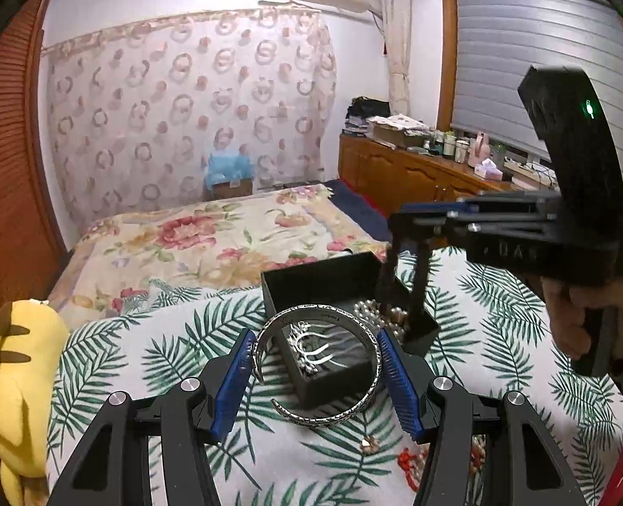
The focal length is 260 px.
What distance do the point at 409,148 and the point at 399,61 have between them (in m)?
0.87

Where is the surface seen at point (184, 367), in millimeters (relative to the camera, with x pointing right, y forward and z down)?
(-124, 216, 109)

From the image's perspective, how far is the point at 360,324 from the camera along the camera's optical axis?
0.12 meters

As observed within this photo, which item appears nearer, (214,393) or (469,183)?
(214,393)

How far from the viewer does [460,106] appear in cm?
149.9

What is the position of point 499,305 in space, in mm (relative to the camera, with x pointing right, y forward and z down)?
(268, 301, 72)

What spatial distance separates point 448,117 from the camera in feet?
5.29

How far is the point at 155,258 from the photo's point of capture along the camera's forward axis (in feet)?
2.81

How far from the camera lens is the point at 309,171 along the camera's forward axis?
7.133 ft

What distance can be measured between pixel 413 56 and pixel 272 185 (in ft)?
5.48

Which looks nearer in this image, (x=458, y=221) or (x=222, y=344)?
(x=458, y=221)

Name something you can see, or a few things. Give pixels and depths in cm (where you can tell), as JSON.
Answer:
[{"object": "black box", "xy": [318, 283], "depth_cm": 28.4}, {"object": "grey window blind", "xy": [516, 40]}, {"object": "wooden cabinet", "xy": [407, 176], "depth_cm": 159.4}, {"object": "blue bag", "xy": [227, 169], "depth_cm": 184.4}, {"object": "palm-leaf cloth", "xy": [154, 361], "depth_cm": 21.8}, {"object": "floral bedspread", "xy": [197, 240], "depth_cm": 97.8}]

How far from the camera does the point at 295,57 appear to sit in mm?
1643

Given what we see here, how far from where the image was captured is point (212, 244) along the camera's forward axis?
3.135ft

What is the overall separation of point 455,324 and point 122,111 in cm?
213.8

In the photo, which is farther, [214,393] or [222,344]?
[222,344]

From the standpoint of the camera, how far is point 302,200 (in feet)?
4.36

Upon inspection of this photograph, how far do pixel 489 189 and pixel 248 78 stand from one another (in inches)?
69.64
